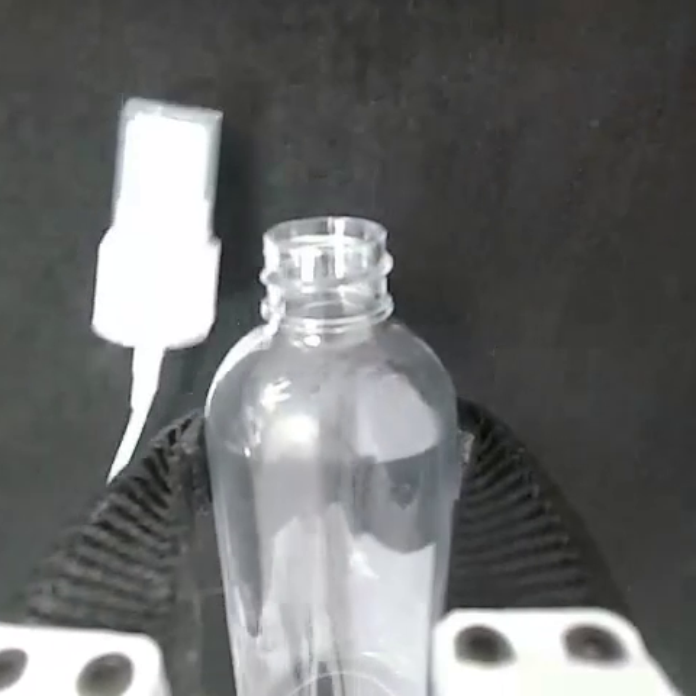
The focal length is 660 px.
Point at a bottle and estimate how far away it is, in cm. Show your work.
Position in the image: (334, 456)
Edge pixels: (208, 456), (458, 456)
Apparent size = 458 - 208 = 250 px
Physical size ≈ 4.4 cm
Distance from the camera = focal length · physical size / apparent size = 660 · 4.4 / 250 = 11.6 cm
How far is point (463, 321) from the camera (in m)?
0.148
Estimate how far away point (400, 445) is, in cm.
11.0
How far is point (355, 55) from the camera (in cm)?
12.8
